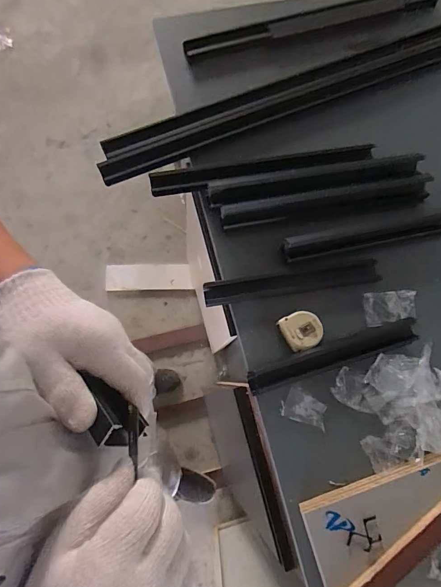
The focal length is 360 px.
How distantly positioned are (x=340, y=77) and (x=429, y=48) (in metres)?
0.218

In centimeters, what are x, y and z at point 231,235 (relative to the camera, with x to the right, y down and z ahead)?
(2.3, -10.2, 66.5)

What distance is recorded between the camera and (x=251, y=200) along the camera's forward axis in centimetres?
64.8

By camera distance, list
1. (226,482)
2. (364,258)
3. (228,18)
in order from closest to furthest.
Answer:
(364,258)
(228,18)
(226,482)

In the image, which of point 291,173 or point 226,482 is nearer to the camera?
point 291,173

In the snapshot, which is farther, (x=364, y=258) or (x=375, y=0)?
(x=375, y=0)

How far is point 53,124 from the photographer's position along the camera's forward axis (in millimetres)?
1668

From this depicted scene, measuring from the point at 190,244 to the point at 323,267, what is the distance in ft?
2.841

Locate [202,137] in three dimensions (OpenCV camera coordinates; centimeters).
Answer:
(-3.1, -29.2, 70.6)

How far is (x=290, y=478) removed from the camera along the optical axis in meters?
0.577

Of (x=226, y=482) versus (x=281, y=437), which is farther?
(x=226, y=482)

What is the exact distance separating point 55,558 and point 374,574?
49.5 centimetres

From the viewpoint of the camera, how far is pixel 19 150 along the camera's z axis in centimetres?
164.9

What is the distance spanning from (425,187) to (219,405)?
0.955 meters

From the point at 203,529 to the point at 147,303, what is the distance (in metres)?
0.844

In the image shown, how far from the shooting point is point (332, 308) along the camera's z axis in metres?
0.633

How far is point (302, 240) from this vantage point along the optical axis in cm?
62.9

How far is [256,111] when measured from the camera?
2.360 ft

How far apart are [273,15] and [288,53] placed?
0.312 ft

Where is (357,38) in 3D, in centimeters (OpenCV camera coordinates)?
(28.8, -52.6, 77.4)

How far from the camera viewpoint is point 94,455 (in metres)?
0.279

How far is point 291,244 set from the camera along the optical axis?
2.063 feet

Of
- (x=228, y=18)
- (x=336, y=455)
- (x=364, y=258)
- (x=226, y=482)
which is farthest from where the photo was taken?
(x=226, y=482)
